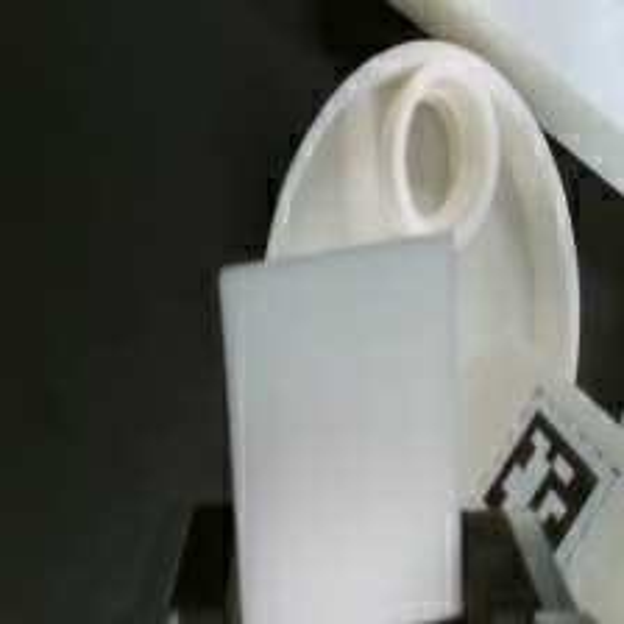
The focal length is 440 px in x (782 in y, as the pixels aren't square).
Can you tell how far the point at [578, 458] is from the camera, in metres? 0.105
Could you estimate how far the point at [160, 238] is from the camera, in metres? 0.157
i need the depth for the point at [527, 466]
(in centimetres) 11.3
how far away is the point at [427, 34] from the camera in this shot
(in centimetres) 15.8
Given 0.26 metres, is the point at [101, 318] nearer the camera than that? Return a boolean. True
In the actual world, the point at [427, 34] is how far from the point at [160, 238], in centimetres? 10.4
